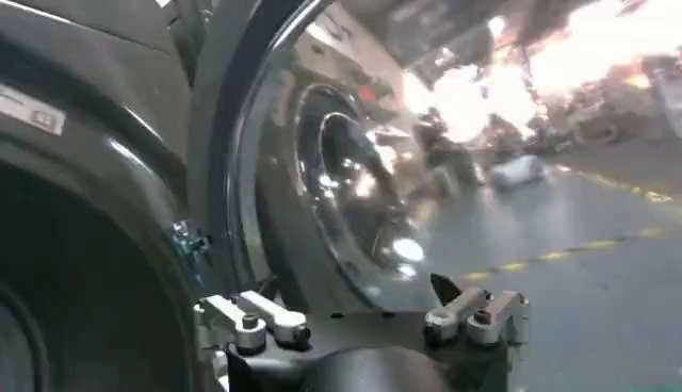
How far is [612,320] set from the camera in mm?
1031

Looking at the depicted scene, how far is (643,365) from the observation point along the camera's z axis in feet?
2.69

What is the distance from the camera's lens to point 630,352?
88.2 centimetres

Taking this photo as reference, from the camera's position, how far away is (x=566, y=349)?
98.7 centimetres

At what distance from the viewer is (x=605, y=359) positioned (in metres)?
0.89
